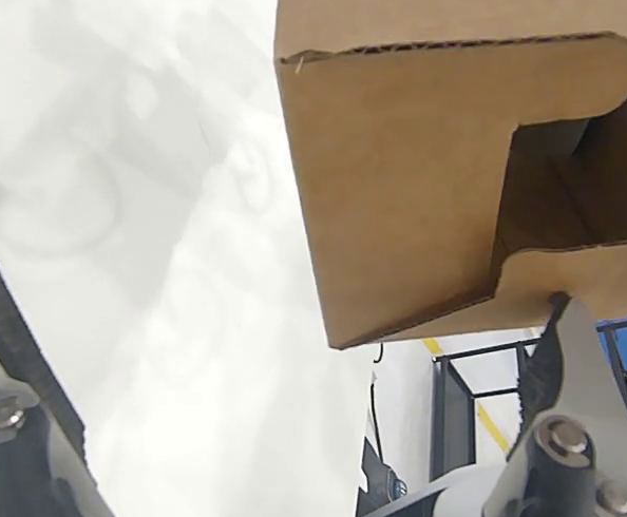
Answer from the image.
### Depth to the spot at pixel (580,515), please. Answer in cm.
Maybe 7.1 cm.

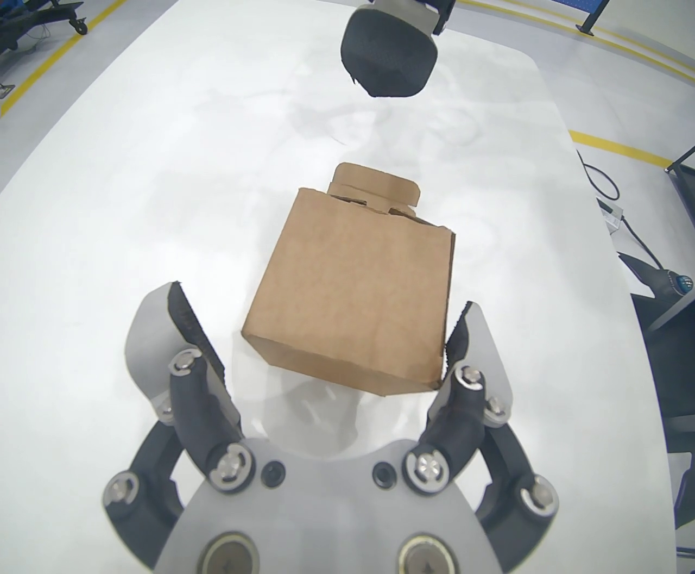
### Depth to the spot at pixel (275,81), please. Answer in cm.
Maybe 29.3 cm.

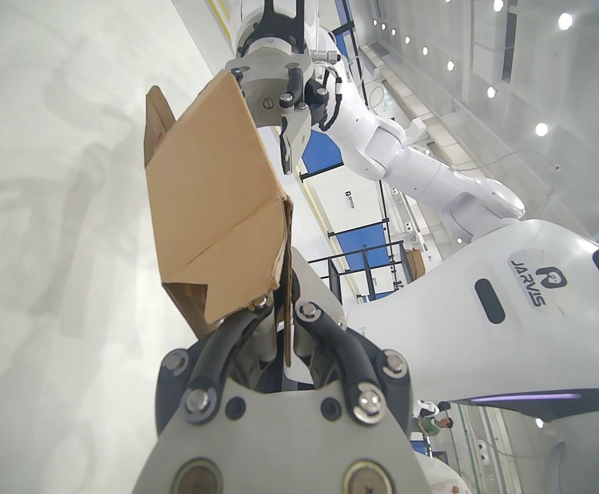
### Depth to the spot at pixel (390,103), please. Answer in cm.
Maybe 526.3 cm.

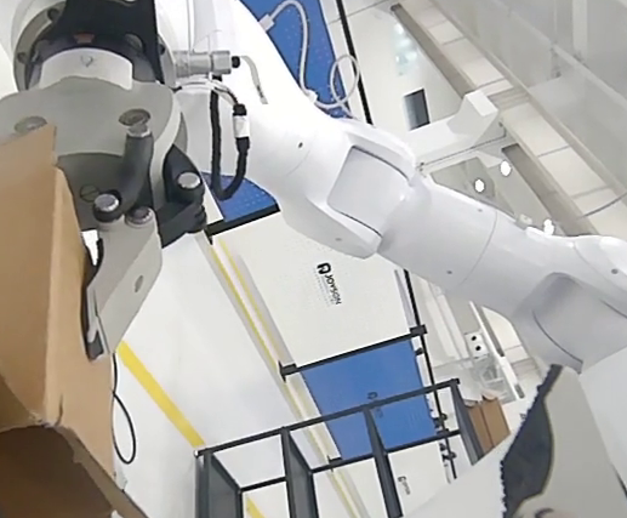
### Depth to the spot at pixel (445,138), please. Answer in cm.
Maybe 620.7 cm.

